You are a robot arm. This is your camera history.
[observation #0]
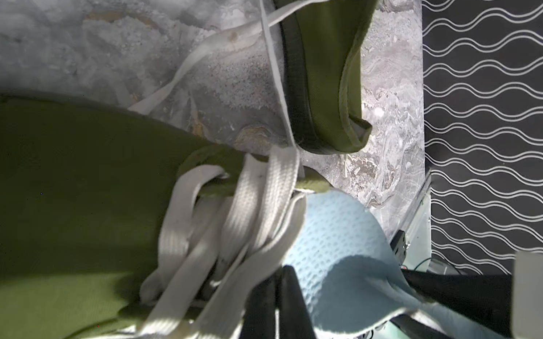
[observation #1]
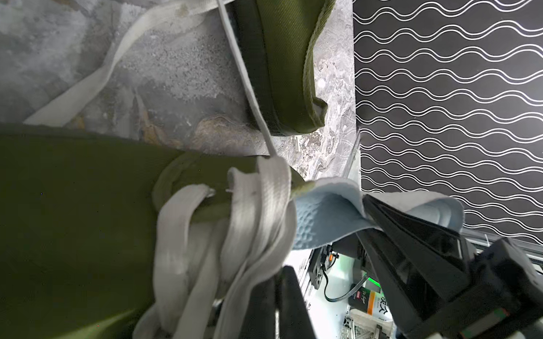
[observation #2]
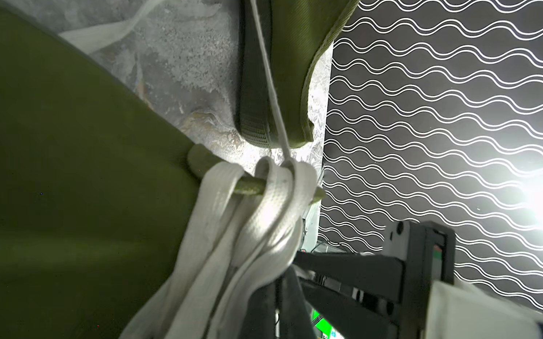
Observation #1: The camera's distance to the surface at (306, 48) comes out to 16 cm.
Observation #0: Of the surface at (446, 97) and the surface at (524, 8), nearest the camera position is the surface at (524, 8).
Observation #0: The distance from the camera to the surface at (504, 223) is 54 cm.
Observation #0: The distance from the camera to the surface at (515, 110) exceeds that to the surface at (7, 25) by 32 cm.
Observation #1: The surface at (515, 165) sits 53 cm from the camera.
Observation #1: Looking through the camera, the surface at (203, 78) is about 17 cm away.
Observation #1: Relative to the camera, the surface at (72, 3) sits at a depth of 10 cm.
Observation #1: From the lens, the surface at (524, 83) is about 43 cm away.
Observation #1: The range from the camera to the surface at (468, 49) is 44 cm.
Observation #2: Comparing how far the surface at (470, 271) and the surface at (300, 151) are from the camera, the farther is the surface at (470, 271).
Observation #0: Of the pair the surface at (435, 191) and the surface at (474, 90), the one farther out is the surface at (435, 191).
